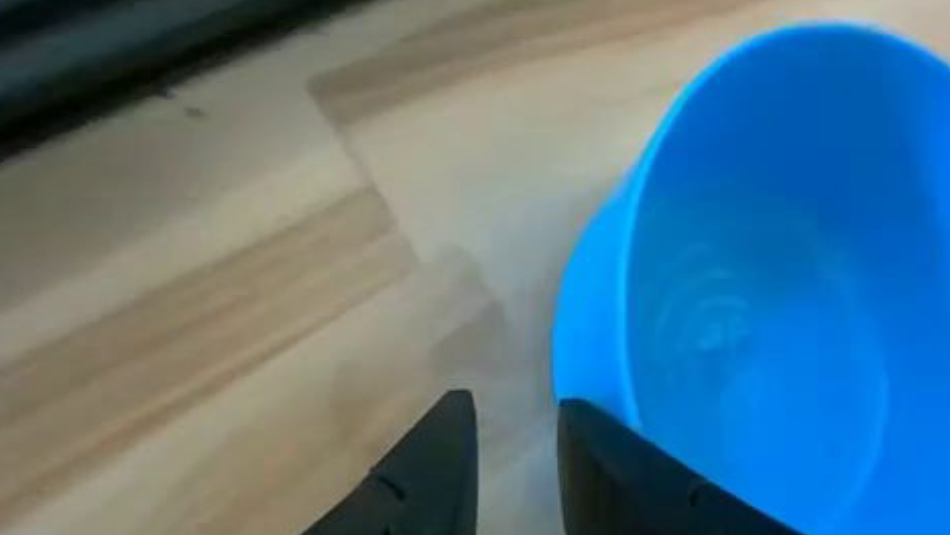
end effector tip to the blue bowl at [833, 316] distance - 9.7 centimeters
